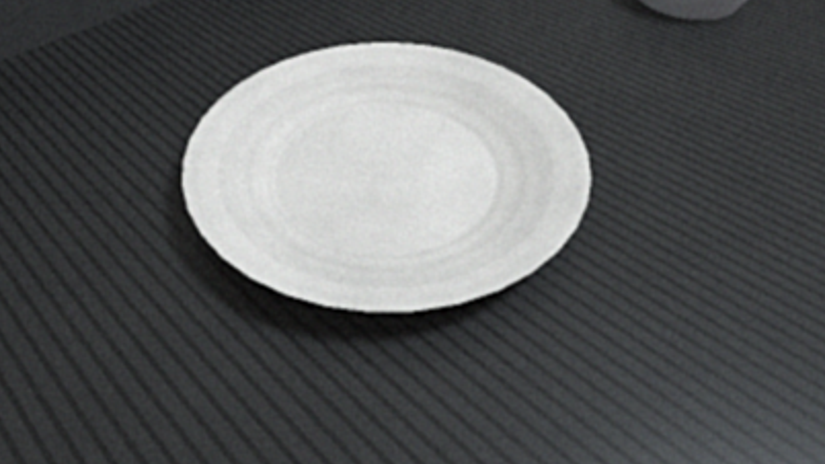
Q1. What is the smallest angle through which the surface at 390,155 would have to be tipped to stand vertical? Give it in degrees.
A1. 90

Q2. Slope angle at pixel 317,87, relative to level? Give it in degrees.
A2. 23

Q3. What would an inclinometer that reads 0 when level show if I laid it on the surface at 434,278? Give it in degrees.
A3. 23

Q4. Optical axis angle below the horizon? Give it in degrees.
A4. 47

